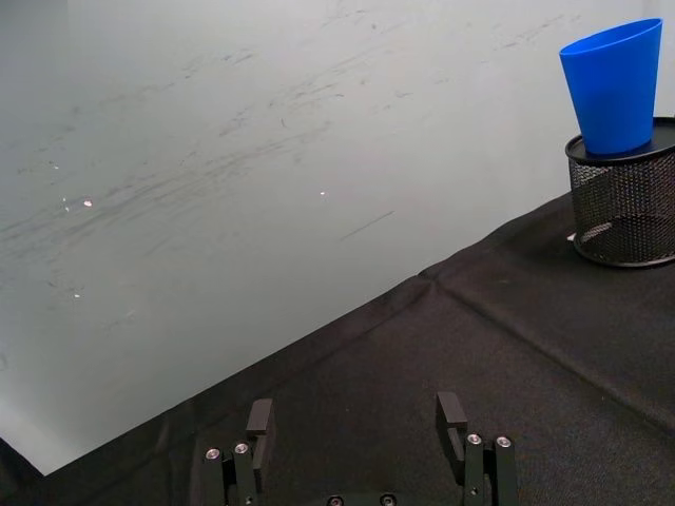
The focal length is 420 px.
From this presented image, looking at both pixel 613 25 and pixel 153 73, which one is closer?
pixel 153 73

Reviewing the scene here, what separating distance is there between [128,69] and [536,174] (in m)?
0.756

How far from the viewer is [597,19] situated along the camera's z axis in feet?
2.590

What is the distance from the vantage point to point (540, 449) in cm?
24.2

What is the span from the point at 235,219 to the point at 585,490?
0.567m

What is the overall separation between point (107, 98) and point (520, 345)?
0.585m

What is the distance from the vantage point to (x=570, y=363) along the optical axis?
0.286 metres

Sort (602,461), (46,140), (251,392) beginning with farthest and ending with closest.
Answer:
1. (46,140)
2. (251,392)
3. (602,461)

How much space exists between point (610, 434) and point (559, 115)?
0.755 metres

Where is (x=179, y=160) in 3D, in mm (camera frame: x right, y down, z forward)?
(-237, -128, 613)

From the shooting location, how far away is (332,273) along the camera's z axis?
0.757m

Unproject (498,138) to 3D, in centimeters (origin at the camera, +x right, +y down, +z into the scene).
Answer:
(30.3, -20.8, 79.1)

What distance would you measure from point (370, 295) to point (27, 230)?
1.824 ft

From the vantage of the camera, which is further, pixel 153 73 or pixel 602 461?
pixel 153 73

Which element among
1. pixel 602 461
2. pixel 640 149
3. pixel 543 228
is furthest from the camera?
pixel 543 228

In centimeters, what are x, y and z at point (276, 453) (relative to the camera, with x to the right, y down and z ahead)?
(-4.7, 15.5, 31.0)

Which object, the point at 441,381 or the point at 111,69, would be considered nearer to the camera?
the point at 441,381

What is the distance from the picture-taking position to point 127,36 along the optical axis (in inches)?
21.51

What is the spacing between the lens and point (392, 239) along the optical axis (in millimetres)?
779

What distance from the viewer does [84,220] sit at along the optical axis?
0.594 m

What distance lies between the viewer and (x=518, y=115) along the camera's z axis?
2.599 ft

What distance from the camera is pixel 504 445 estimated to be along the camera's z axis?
144 mm

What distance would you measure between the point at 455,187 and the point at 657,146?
48.9 centimetres
